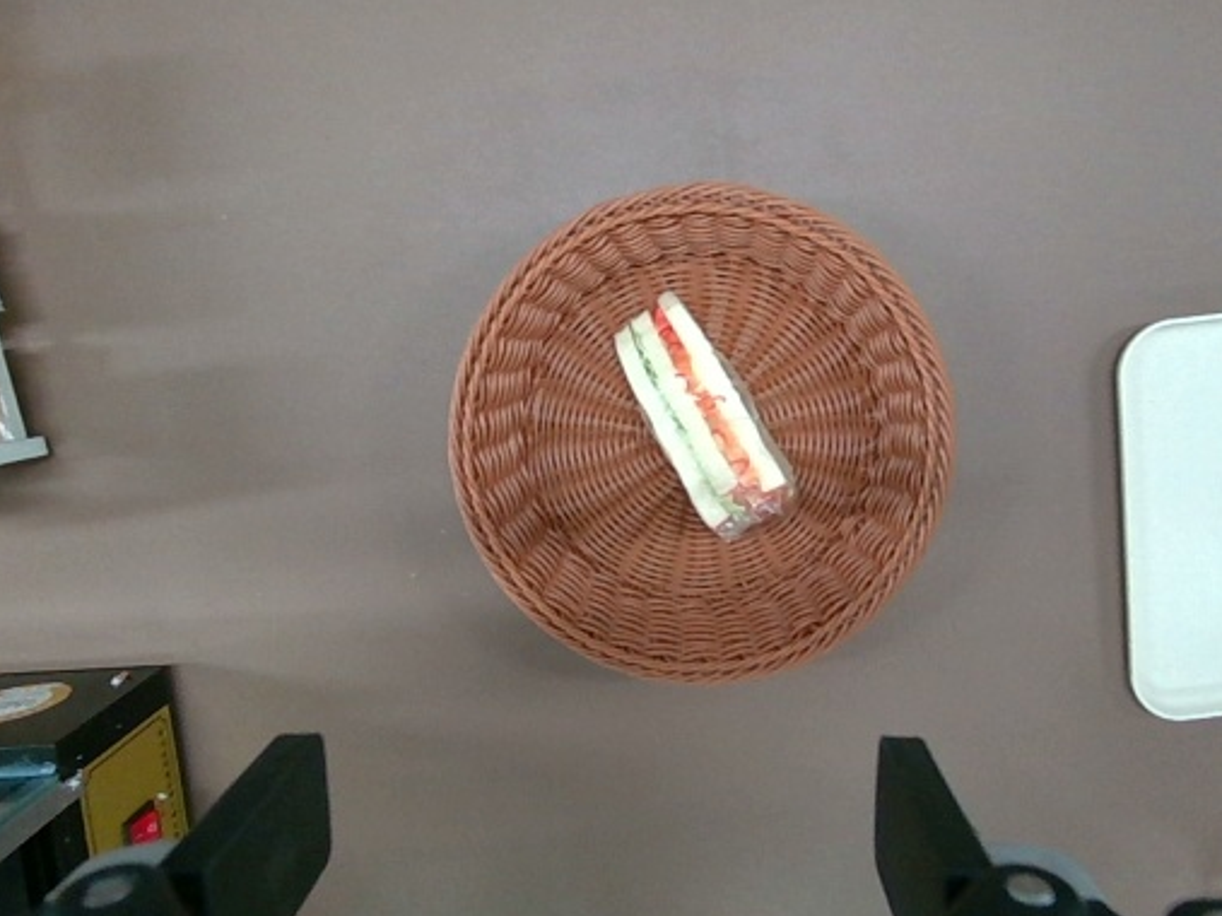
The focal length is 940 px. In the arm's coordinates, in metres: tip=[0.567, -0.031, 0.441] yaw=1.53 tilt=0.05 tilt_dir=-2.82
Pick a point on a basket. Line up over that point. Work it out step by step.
Basket: pixel (589, 533)
Spot straight below the gripper: (668, 454)
Offset right in the picture ≈ -0.051 m
Offset up in the picture ≈ -0.052 m
Picture right, in the arm's axes = (cos(yaw), sin(yaw)) = (cos(1.53), sin(1.53)) = (0.041, 0.999)
Picture up, in the arm's axes = (-sin(yaw), cos(yaw)) = (-0.999, 0.041)
Move = offset right × picture right + offset up × picture up = -0.051 × (0.041, 0.999) + (-0.052) × (-0.999, 0.041) = (0.050, -0.053) m
New position = tip + move = (0.567, -0.031) + (0.050, -0.053) = (0.617, -0.084) m
Distance to move = √(0.050² + (-0.053)²) = 0.073 m
Lined up to begin with (within 0.02 m)? 0.073 ≥ 0.02, so no
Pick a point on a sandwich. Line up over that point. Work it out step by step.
Sandwich: pixel (733, 473)
Spot straight below the gripper: (668, 454)
Offset right in the picture ≈ 0.037 m
Offset up in the picture ≈ 0.001 m
Picture right, in the arm's axes = (cos(yaw), sin(yaw)) = (cos(1.53), sin(1.53)) = (0.041, 0.999)
Picture up, in the arm's axes = (-sin(yaw), cos(yaw)) = (-0.999, 0.041)
Move = offset right × picture right + offset up × picture up = 0.037 × (0.041, 0.999) + 0.001 × (-0.999, 0.041) = (0.001, 0.037) m
New position = tip + move = (0.567, -0.031) + (0.001, 0.037) = (0.568, 0.006) m
Distance to move = √(0.001² + 0.037²) = 0.037 m
Lined up to begin with (within 0.02 m)? 0.037 ≥ 0.02, so no
